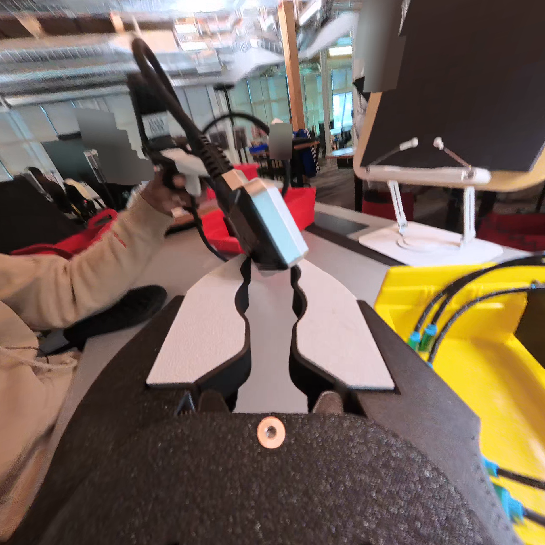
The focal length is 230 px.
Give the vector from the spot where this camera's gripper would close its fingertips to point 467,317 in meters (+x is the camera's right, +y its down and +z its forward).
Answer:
(0.227, 0.060, 0.120)

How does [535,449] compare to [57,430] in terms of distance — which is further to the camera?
[57,430]

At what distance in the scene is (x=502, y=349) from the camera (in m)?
0.261

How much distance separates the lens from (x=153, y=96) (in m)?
0.323

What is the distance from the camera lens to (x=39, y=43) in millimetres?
3693

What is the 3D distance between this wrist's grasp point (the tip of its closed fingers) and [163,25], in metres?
6.286

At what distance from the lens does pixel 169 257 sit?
0.705 metres

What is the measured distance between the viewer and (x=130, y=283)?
442 mm

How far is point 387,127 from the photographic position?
17.82 inches

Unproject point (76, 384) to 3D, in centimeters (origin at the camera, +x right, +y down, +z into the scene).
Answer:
(-28.6, 16.3, 33.3)

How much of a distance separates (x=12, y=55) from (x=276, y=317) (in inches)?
253.39

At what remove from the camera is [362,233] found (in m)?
0.596

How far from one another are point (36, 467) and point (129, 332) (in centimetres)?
19.6

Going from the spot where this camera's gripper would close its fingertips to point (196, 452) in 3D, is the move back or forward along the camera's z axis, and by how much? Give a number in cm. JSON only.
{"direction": "back", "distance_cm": 9.8}

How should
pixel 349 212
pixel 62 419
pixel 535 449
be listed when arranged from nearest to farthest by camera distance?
1. pixel 535 449
2. pixel 62 419
3. pixel 349 212

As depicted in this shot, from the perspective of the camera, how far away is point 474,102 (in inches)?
12.87

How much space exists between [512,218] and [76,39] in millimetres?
6511

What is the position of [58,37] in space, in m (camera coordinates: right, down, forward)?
(-3.538, -3.871, 3.773)

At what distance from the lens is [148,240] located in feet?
1.386

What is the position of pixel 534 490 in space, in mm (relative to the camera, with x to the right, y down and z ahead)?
(190, 159, 166)

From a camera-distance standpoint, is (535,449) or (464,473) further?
(535,449)

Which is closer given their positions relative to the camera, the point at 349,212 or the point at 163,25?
the point at 349,212

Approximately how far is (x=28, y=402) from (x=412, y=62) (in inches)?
30.70

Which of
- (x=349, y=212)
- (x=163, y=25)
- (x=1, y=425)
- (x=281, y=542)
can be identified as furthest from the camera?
(x=163, y=25)

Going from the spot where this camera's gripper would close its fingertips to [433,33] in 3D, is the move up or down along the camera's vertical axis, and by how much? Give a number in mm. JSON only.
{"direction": "up", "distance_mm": 389}

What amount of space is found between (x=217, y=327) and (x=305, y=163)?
416.2cm

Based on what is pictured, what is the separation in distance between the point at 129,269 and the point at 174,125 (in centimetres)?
31.9
